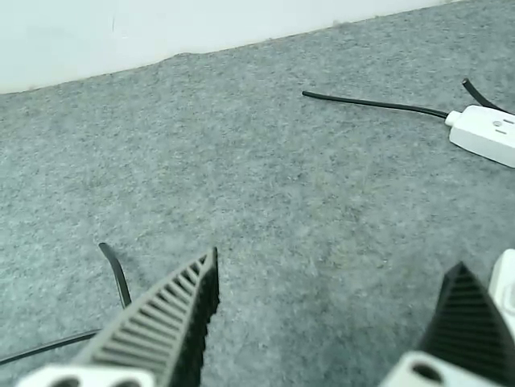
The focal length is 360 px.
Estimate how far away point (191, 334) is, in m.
0.088
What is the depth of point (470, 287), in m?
0.097
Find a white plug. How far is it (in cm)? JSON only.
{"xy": [484, 131], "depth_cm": 25.4}
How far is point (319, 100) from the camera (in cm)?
33.8
